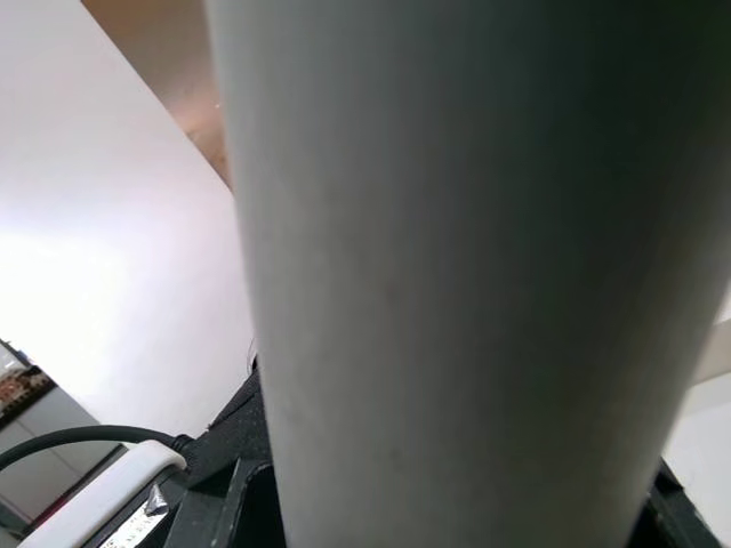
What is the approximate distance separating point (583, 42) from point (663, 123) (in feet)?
0.036

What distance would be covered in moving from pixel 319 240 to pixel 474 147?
0.76 inches

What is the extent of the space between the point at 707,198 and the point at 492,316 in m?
0.025

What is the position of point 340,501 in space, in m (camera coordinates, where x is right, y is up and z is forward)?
(-0.003, -0.031, 0.063)

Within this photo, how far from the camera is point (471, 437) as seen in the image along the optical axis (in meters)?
0.053

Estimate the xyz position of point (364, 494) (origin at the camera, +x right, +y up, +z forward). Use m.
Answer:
(0.000, -0.029, 0.061)

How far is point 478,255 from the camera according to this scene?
4.6 centimetres

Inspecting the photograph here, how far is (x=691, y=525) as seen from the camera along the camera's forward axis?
0.062 metres

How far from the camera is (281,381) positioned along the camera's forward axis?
6.4 centimetres

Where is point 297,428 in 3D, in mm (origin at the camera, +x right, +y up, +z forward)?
(-9, -22, 64)

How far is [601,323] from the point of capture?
4.7cm

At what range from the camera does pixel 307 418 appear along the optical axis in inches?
2.43

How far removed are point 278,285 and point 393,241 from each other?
1.8cm

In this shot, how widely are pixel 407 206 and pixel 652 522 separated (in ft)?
0.185

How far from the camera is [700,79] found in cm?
4.1

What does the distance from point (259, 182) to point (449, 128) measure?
24 millimetres

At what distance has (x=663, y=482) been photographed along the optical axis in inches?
2.58

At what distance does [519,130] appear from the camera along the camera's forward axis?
0.139 ft
